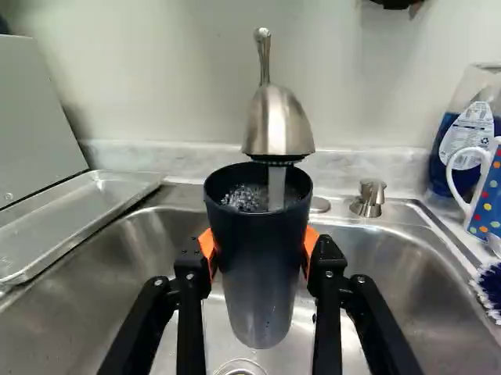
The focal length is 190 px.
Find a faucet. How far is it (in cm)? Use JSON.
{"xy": [368, 203], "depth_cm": 32.9}
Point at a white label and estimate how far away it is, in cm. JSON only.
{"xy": [468, 134], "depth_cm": 28.5}
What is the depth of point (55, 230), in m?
0.363
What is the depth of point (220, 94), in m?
0.402
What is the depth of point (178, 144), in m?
0.458
